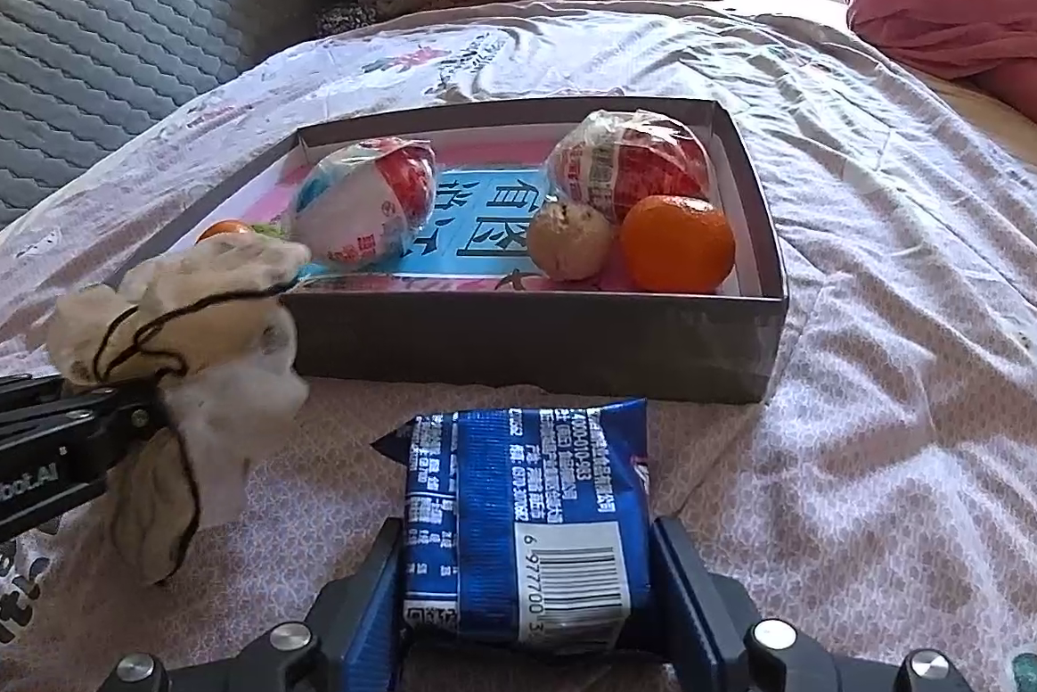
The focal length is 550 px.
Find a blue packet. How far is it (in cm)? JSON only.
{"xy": [527, 507], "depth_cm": 10.9}
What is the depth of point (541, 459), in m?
0.12
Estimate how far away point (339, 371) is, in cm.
18.2
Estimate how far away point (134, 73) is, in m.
0.65
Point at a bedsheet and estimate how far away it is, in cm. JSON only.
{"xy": [987, 459], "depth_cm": 12.8}
